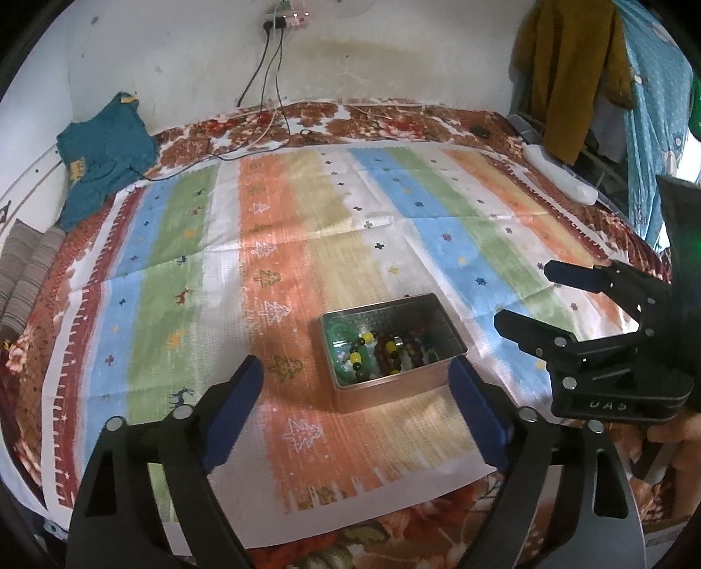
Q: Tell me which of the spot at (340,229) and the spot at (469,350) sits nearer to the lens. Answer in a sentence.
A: That would be the spot at (469,350).
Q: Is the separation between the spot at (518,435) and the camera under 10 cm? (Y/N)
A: Y
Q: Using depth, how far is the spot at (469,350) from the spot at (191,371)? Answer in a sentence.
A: My estimate is 35.6 cm.
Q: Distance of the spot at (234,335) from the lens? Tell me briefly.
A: 31.4 cm or so.
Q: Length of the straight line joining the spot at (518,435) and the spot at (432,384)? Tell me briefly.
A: About 23.3 cm.
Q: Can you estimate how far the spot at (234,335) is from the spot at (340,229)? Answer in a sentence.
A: I get 26.3 cm.
